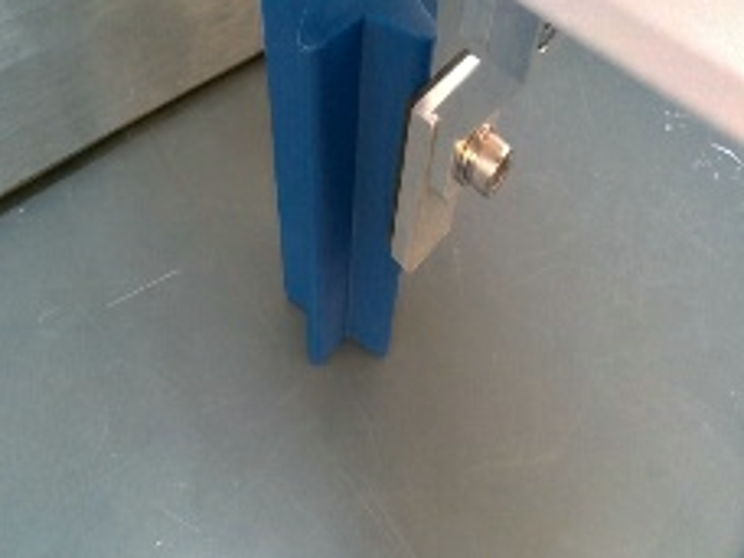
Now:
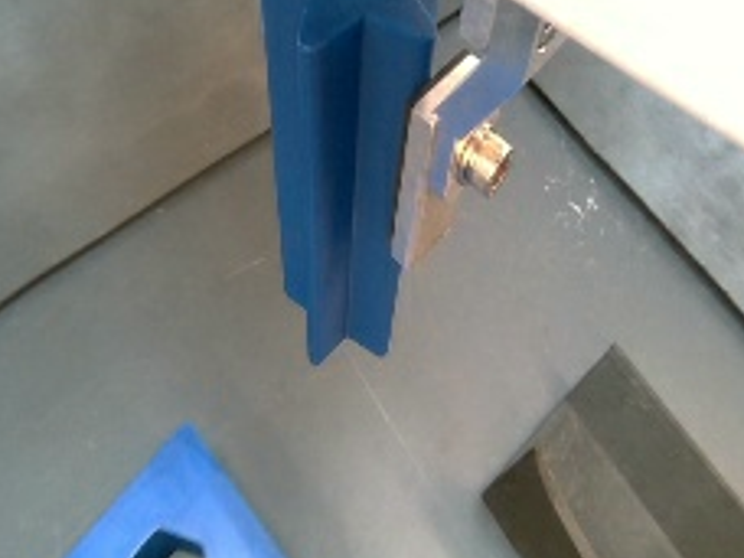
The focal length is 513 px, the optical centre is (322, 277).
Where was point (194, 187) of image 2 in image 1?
[82, 170]
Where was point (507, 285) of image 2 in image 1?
[627, 280]
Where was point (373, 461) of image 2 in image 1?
out of view
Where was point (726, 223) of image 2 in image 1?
out of view
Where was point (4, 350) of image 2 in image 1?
out of view
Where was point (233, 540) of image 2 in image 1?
out of view
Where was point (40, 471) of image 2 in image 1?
out of view
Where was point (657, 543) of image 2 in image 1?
out of view
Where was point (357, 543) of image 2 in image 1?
out of view
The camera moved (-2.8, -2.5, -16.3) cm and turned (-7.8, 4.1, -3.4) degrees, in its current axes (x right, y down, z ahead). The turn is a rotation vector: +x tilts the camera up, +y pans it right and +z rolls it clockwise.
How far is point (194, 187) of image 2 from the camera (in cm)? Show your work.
In image 1: (82, 170)
Lens distortion: small, but non-square pixels can throw off triangulation
Estimated depth ~ 38.2 cm
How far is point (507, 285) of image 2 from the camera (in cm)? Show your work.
In image 1: (627, 280)
Lens distortion: small
With the camera's turn undone = (627, 280) rotated by (7.8, -4.1, 3.4) degrees = (582, 228)
Parallax in x = 582 - 507 = 75 px
Pixels from centre = 582 - 322 = 260 px
Depth = (focal length * move right - pixels from centre * move ahead) / parallax = (513 * (-2.8) - 260 * (-16.3)) / 75 = (-1436.4 - (-4238)) / 75 = 2801.6 / 75 = 37.4 cm
